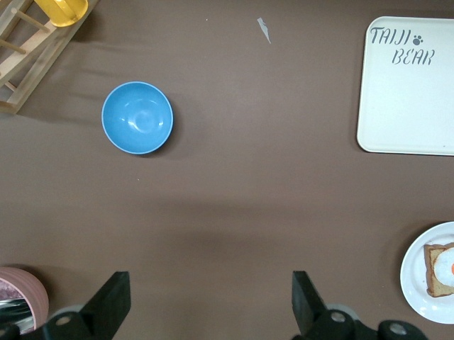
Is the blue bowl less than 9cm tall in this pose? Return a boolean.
true
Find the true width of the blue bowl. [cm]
approx. 13.2cm
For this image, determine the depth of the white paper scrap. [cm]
approx. 54.3cm
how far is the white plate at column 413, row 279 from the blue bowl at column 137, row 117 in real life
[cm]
approx. 67.0cm
